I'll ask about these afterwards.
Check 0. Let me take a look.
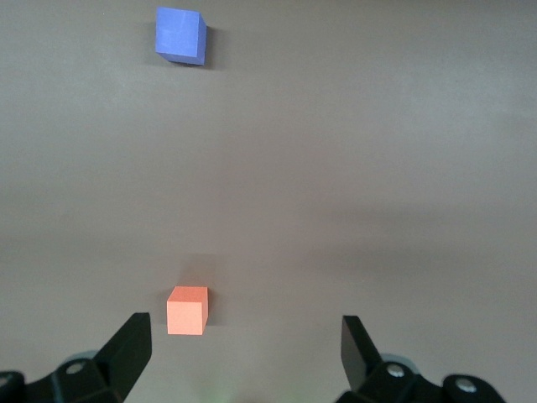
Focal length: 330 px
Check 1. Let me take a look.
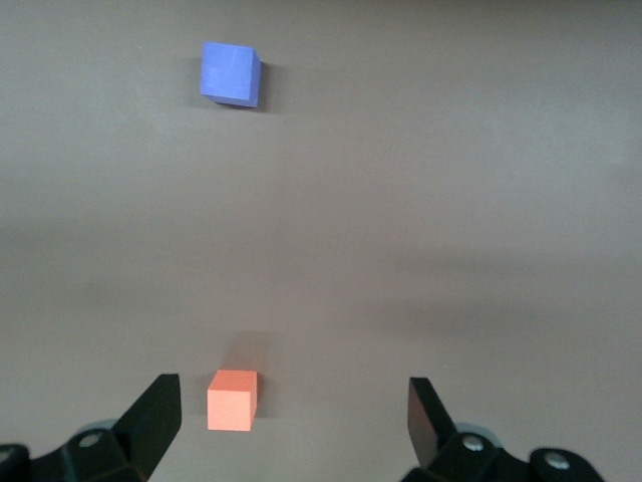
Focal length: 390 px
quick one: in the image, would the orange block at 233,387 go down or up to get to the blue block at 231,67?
Up

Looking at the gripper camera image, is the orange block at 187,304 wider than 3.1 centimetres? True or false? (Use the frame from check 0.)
True

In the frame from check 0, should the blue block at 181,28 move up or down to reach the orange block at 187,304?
Down

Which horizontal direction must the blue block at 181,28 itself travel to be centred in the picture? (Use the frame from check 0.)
Right

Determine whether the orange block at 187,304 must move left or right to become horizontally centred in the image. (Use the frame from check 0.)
Right

